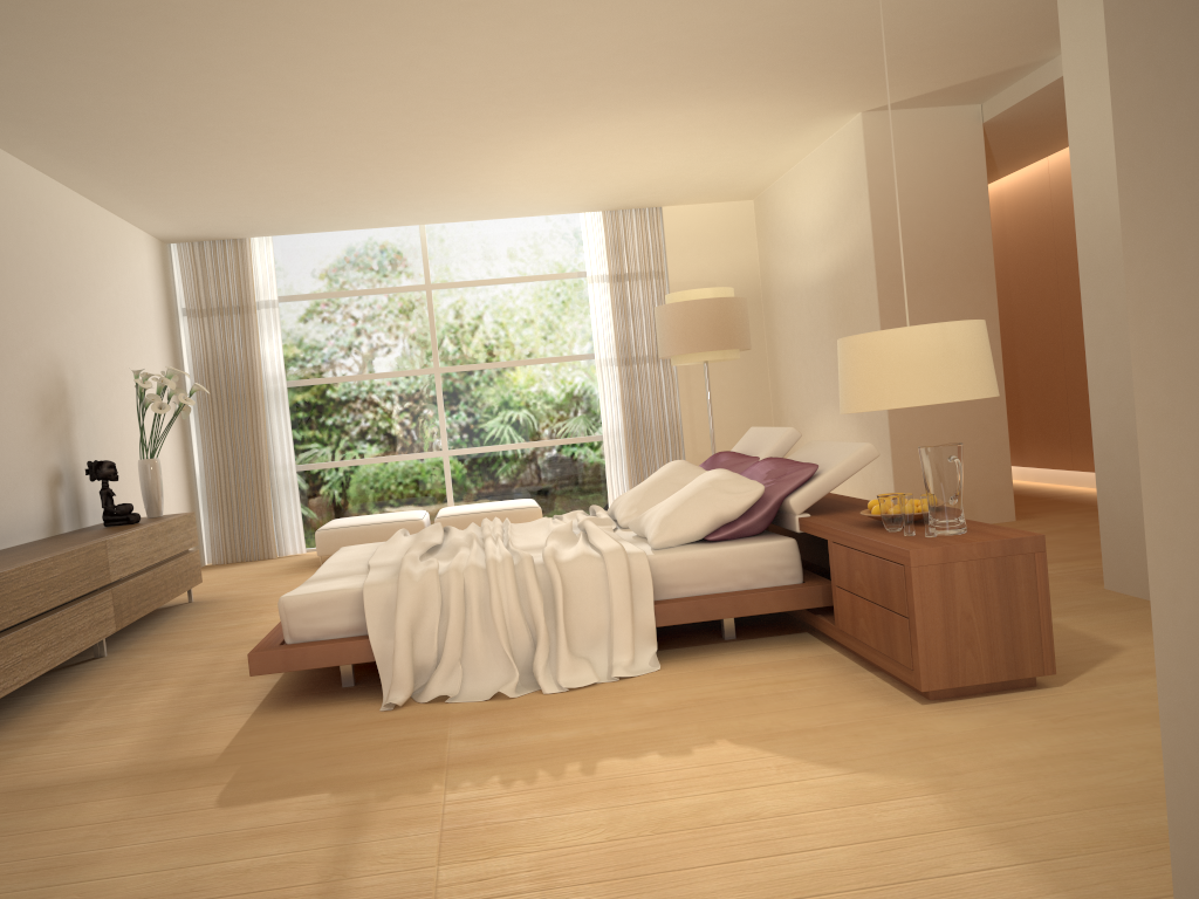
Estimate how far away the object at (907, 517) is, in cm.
385.6
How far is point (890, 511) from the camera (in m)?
3.956
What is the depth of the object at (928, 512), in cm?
377.3
